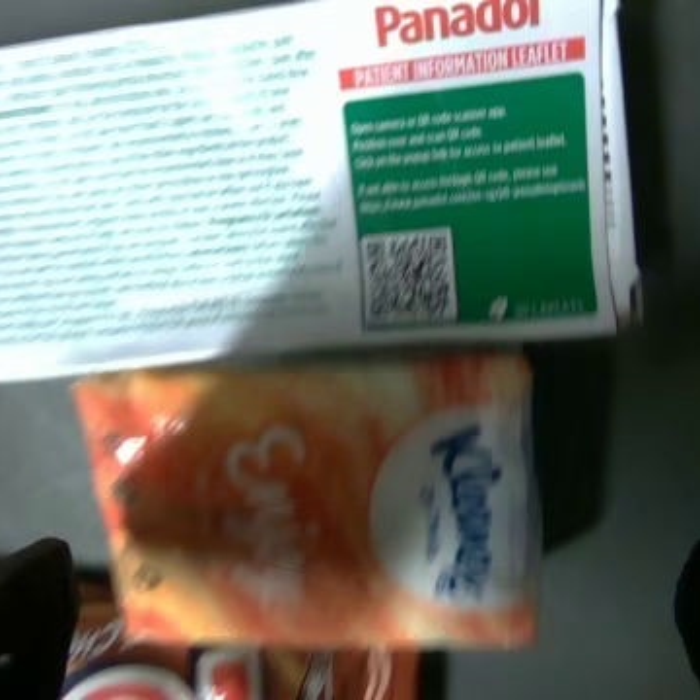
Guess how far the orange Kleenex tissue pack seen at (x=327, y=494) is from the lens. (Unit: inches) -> 4 in.
